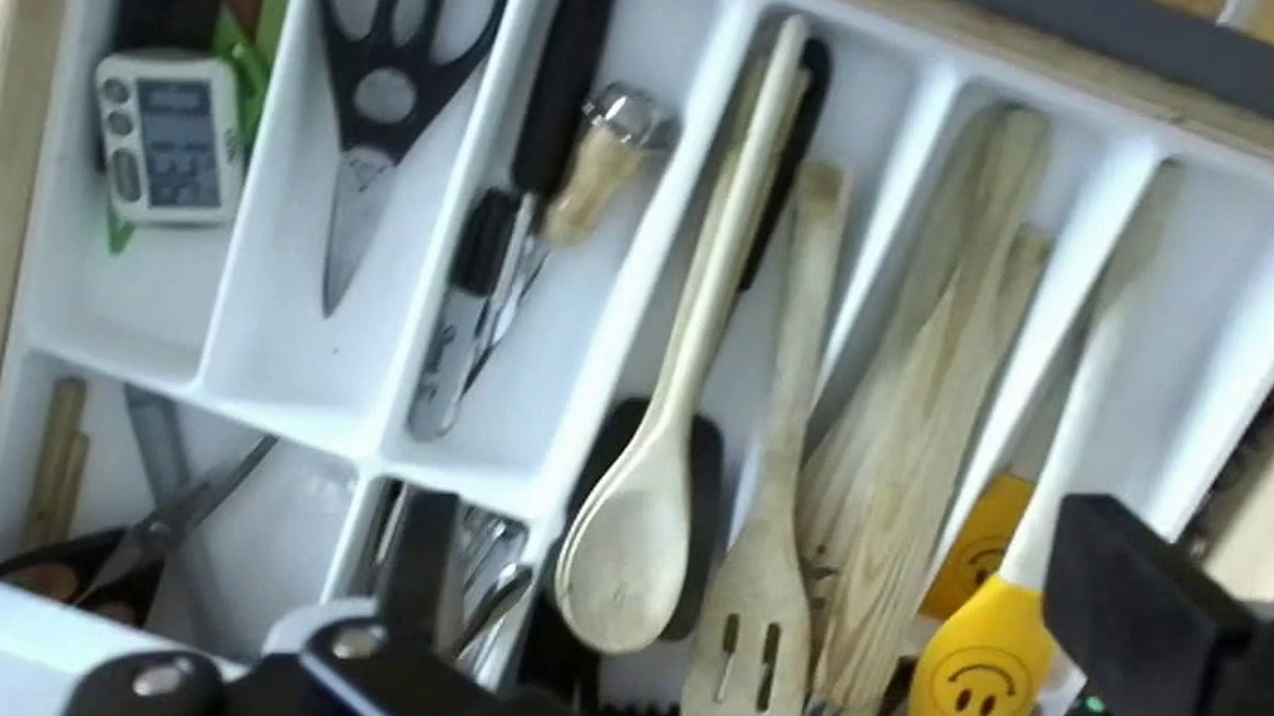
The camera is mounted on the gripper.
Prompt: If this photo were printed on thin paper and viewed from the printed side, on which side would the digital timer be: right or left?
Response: left

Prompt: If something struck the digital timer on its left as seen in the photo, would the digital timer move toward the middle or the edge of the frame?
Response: the middle

